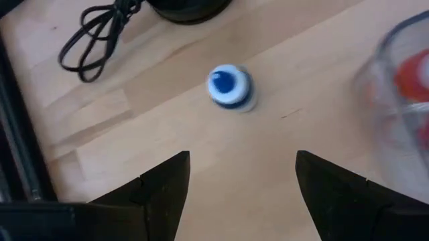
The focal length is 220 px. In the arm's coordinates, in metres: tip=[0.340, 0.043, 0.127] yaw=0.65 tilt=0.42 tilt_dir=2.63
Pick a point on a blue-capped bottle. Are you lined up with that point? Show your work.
Blue-capped bottle: at (229, 86)
Where the gripper would land: (247, 144)
Offset right in the image ≈ -0.008 m
Offset up in the image ≈ 0.045 m
Image right, in the arm's axes = (cos(yaw), sin(yaw)) = (cos(0.65), sin(0.65)) = (0.796, 0.605)
Image up, in the arm's axes = (-sin(yaw), cos(yaw)) = (-0.605, 0.796)
Move = offset right × image right + offset up × image up = -0.008 × (0.796, 0.605) + 0.045 × (-0.605, 0.796) = (-0.034, 0.031) m
Target = tip + move = (0.340, 0.043) + (-0.034, 0.031) = (0.306, 0.074) m
Length of the move = √((-0.034)² + 0.031²) = 0.046 m
Lined up (within 0.02 m)? 0.046 ≥ 0.02, so no
